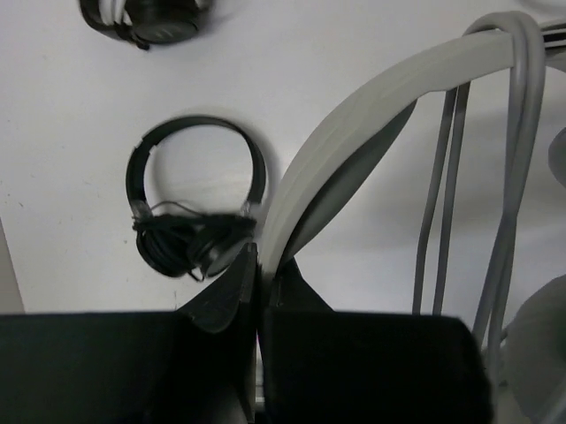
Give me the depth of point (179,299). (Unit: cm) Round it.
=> Its depth is about 42 centimeters.
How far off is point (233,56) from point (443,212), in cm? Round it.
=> Approximately 26 centimeters.
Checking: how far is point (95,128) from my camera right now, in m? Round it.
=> Somewhere near 0.43 meters.
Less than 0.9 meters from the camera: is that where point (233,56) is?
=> Yes
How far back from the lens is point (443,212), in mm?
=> Looks like 319 millimeters.
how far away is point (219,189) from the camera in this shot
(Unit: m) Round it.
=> Point (219,189) sits about 0.39 meters away.
